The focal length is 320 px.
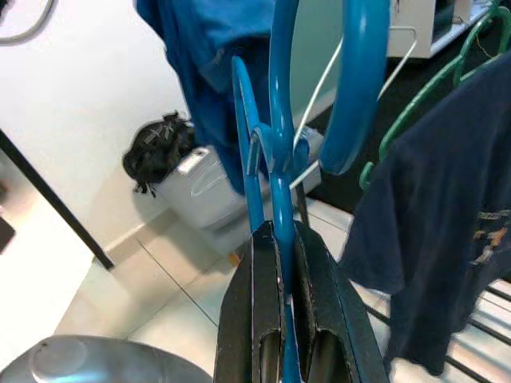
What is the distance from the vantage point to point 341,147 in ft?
0.268

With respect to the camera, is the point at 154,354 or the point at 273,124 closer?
the point at 273,124

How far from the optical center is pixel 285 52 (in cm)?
10.6

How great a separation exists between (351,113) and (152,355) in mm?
353

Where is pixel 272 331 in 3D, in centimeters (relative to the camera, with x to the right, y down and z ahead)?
(0.3, 2.9, 6.5)

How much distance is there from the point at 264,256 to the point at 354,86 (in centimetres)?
4.6

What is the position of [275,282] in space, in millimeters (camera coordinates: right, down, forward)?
(4, 22, 75)

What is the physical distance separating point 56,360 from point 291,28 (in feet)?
1.128

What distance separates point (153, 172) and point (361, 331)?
1.129 meters

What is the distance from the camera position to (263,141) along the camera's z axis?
0.348ft

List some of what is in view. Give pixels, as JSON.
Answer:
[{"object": "hanger", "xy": [280, 200]}]

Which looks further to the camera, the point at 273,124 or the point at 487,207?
the point at 487,207

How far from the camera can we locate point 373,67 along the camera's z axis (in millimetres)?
65

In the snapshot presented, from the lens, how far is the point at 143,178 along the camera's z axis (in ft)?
3.801

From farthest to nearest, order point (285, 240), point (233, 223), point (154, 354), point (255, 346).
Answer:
1. point (233, 223)
2. point (154, 354)
3. point (285, 240)
4. point (255, 346)

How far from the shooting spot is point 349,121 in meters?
0.071

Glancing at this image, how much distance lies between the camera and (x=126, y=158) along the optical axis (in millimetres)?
1176

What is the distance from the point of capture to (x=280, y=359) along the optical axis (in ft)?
0.215
